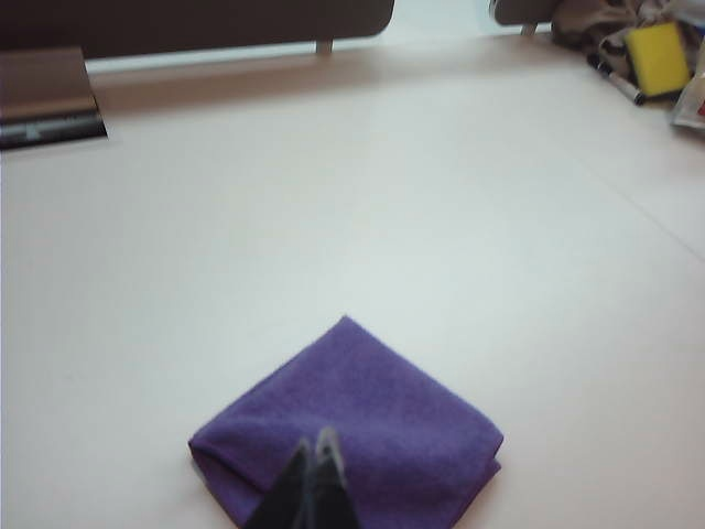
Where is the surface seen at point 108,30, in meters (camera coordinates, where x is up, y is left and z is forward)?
(0.268, 0.289, 0.572)

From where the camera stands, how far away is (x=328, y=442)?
0.988 feet

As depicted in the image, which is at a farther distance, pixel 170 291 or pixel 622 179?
pixel 622 179

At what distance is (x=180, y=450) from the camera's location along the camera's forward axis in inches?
12.64

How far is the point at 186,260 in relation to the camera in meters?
0.430

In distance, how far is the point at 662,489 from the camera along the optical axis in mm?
348

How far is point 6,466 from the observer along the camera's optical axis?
299 mm

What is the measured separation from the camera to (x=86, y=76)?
0.565 meters

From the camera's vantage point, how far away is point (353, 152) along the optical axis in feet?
1.887

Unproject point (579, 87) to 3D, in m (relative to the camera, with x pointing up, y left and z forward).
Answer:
(0.275, -0.336, 0.775)

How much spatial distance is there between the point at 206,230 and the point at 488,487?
31.4 centimetres

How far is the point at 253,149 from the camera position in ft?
1.810

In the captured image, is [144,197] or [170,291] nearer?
[170,291]

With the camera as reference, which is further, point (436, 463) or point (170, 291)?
point (170, 291)

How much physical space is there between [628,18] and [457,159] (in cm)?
46.0

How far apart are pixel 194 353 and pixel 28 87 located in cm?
39.1

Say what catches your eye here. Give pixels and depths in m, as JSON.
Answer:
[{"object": "cloth", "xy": [353, 425], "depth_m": 0.319}]

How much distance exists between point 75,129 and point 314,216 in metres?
0.276
